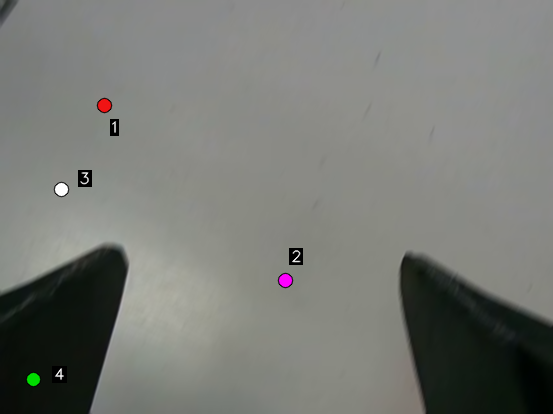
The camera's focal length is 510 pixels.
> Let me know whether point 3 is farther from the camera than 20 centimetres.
yes
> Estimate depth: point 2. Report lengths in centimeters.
The camera sees point 2 at a depth of 39.8 centimetres.
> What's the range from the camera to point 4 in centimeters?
Measured from the camera, point 4 is 9.8 centimetres away.
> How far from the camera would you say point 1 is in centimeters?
The z-distance from the camera to point 1 is 40.3 centimetres.
